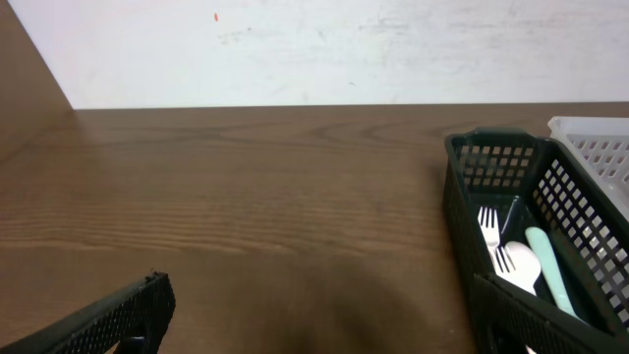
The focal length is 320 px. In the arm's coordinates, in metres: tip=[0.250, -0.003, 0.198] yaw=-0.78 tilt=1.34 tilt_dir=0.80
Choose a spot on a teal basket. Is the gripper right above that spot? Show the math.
Teal basket: pixel (516, 173)
Going straight down, the gripper lands: below the image
Offset right in the image ≈ 0.241 m
Offset up in the image ≈ 0.257 m
Image right, in the arm's axes = (cos(yaw), sin(yaw)) = (cos(-0.78), sin(-0.78)) = (0.711, -0.703)
Image up, in the arm's axes = (-sin(yaw), cos(yaw)) = (0.703, 0.711)
Move = offset right × image right + offset up × image up = 0.241 × (0.711, -0.703) + 0.257 × (0.703, 0.711) = (0.352, 0.013) m
Goal = tip + move = (0.250, -0.003) + (0.352, 0.013) = (0.602, 0.010) m
Distance to move = √(0.352² + 0.013²) = 0.352 m
Lined up (within 0.02 m)? 0.352 ≥ 0.02, so no
